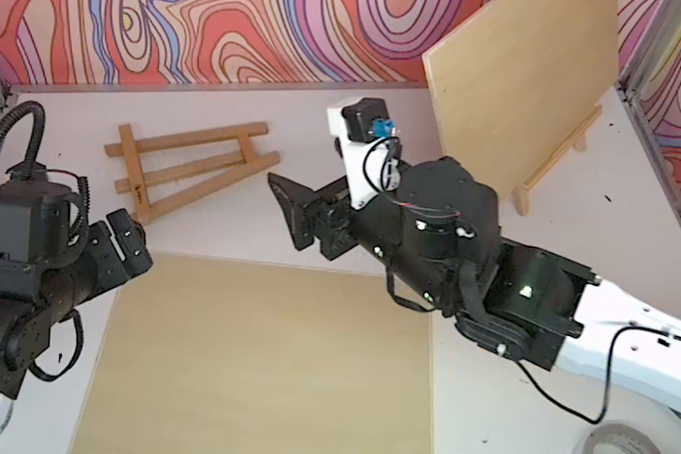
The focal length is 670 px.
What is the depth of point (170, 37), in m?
1.186
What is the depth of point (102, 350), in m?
0.909
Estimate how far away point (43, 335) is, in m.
0.508
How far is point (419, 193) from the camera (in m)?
0.485
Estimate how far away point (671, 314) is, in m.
0.477
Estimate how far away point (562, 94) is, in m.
0.987
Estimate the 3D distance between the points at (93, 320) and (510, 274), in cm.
62.1
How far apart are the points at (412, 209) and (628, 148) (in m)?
0.836
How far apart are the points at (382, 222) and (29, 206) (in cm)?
28.3
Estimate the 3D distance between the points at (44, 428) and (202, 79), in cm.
65.5
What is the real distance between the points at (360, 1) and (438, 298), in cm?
70.9
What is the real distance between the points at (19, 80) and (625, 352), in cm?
111.6
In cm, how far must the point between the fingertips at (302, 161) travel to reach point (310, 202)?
9.9
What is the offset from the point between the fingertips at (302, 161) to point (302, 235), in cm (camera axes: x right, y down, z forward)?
-0.2, 6.5, -7.6
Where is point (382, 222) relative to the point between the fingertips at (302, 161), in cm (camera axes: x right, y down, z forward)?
6.5, 5.0, -10.4
